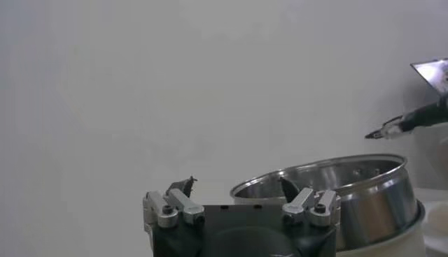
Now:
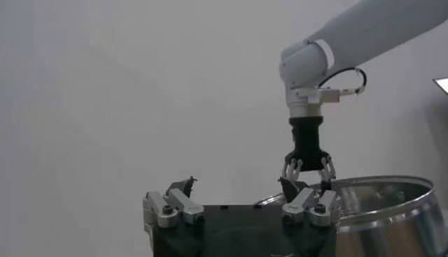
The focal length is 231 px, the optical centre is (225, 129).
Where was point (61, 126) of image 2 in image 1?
[35, 111]
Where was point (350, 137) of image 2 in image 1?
[331, 120]
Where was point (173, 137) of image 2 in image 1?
[156, 122]
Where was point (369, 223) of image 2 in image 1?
[345, 196]
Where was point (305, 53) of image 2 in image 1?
moved
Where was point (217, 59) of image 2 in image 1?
[199, 41]
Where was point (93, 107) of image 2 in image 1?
[70, 92]
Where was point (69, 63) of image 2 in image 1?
[41, 44]
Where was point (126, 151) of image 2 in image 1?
[107, 137]
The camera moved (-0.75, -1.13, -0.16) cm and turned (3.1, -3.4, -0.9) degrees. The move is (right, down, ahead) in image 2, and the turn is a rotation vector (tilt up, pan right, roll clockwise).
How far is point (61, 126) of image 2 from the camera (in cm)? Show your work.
Same point in image 1: (35, 111)
Lens distortion: small
Without the rotation = (35, 111) rotated by (-3.1, 3.4, 0.9) degrees = (58, 121)
Disparity in y = 121 - 126 = -5 px, too small to triangulate
Estimated depth: about 62.9 cm
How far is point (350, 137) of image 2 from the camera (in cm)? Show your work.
Same point in image 1: (331, 120)
Lens distortion: small
Without the rotation = (331, 120) rotated by (-3.1, 3.4, 0.9) degrees = (348, 134)
Disparity in y = 134 - 137 = -3 px, too small to triangulate
Estimated depth: about 79.9 cm
